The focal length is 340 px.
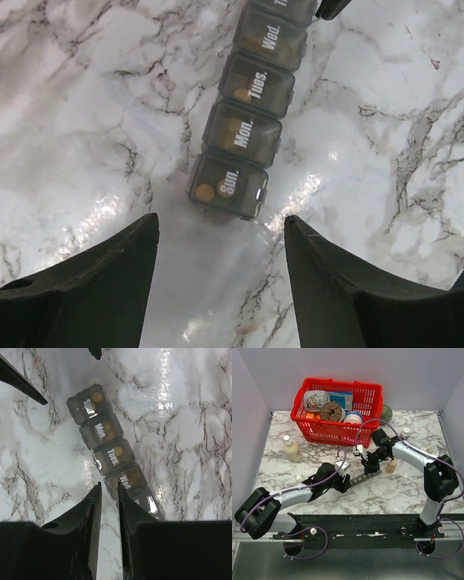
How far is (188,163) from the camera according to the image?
0.629 ft

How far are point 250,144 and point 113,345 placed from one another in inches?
4.50

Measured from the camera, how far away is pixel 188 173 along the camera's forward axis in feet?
0.63

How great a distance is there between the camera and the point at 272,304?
0.19m

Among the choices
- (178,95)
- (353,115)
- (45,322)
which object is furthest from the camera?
(353,115)

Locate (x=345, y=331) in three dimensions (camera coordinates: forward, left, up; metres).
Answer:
(0.070, -0.024, -0.034)

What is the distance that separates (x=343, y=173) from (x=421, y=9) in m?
0.14

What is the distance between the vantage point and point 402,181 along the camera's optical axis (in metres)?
0.22

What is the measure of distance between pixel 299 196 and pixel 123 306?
129mm

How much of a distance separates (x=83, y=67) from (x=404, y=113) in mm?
204

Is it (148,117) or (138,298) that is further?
(148,117)

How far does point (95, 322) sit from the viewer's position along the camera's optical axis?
8.2cm

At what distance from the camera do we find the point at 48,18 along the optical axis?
0.18 meters

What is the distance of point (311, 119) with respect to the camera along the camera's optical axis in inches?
8.30

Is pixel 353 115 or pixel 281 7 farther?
pixel 353 115

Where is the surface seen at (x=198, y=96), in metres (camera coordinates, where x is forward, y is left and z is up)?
(0.197, 0.020, 0.045)

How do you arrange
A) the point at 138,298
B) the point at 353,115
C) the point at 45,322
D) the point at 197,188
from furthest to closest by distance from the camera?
the point at 353,115 > the point at 197,188 > the point at 138,298 > the point at 45,322

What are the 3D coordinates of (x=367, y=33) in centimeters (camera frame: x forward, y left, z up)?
(22.7, -9.2, 9.6)

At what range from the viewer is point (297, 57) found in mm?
190

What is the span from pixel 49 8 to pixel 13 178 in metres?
0.10

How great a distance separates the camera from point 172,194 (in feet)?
0.61

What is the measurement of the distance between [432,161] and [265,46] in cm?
14.0

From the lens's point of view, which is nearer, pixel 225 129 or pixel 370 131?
pixel 225 129
